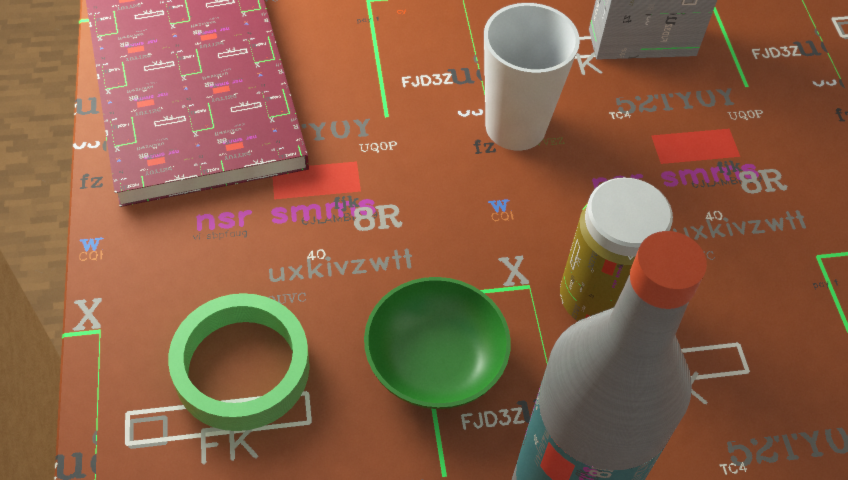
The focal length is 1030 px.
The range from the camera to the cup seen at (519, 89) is 78.9 cm.
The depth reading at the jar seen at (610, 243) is 68.0 cm.
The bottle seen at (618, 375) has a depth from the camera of 50.1 cm.
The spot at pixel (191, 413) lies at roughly 71.9 cm from the camera.
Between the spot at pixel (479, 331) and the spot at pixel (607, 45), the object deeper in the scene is the spot at pixel (607, 45).
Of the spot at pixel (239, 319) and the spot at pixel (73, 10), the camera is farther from the spot at pixel (73, 10).
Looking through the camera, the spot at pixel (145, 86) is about 86.0 cm away.
